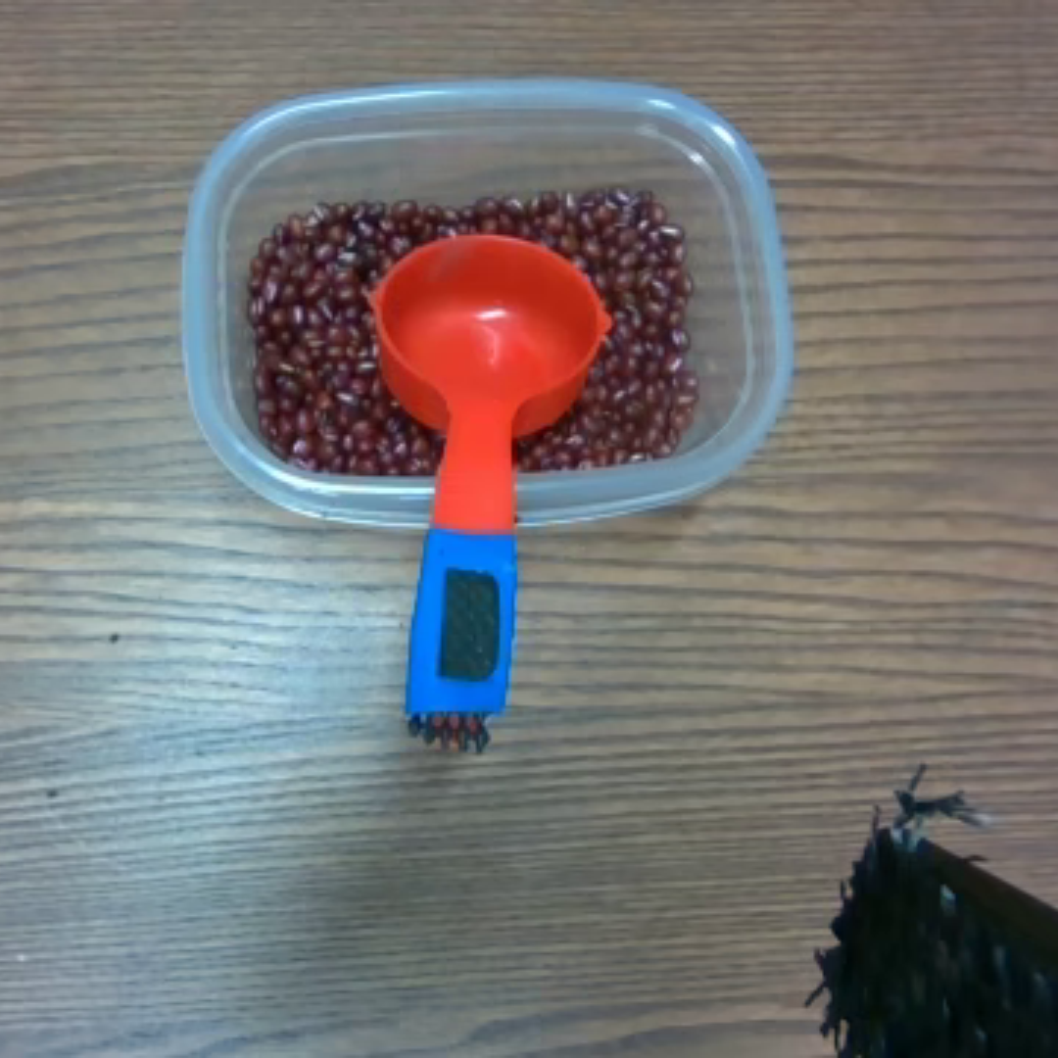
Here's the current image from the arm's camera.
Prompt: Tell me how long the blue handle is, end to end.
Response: 4.3 centimetres

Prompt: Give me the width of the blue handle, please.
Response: 2.3 centimetres

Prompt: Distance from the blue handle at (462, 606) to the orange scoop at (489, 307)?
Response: 11.6 centimetres

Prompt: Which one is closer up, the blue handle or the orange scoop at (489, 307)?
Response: the blue handle

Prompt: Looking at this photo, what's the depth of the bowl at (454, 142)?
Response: 26.9 centimetres

